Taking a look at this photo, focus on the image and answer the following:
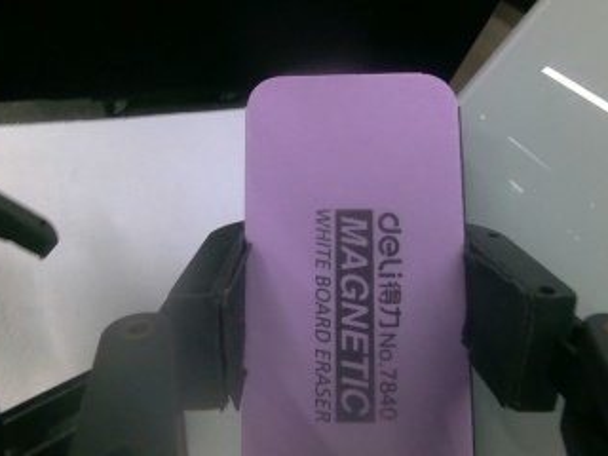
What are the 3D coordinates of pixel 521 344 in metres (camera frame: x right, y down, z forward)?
(0.036, 0.019, 0.066)

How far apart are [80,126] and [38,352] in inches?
8.55

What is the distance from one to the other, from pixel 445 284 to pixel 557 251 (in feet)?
0.118

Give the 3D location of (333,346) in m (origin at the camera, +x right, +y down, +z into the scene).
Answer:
(0.006, 0.023, 0.079)

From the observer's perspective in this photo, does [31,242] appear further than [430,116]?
Yes

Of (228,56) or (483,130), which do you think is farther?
(228,56)

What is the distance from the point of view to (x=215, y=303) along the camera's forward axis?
0.222 ft

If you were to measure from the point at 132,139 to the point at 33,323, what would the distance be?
0.621 ft

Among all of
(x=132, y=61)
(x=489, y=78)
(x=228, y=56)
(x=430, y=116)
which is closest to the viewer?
(x=430, y=116)

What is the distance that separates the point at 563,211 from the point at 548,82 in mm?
32

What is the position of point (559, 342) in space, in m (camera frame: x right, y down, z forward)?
(0.041, 0.019, 0.065)

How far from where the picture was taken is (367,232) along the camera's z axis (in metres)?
0.083

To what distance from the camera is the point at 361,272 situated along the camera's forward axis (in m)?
0.081

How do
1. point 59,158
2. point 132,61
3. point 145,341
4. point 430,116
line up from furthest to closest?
1. point 132,61
2. point 59,158
3. point 430,116
4. point 145,341

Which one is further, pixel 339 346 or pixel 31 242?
pixel 31 242

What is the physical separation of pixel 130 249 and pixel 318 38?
0.773 m

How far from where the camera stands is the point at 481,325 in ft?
0.250

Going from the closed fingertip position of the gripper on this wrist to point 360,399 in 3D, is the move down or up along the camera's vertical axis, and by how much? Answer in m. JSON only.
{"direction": "down", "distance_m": 0.024}

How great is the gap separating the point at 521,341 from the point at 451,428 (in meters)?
0.024

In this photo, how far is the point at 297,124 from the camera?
8.9 centimetres

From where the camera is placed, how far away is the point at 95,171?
338 mm

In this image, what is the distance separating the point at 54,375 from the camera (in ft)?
0.747

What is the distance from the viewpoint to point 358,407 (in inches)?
3.05

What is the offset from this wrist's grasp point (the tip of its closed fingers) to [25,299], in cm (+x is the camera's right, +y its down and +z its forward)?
(-18.0, 3.5, 14.0)

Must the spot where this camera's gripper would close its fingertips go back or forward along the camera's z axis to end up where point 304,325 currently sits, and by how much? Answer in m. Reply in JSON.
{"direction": "back", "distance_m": 0.031}

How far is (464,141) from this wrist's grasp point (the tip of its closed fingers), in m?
0.046

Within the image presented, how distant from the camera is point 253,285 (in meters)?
0.084
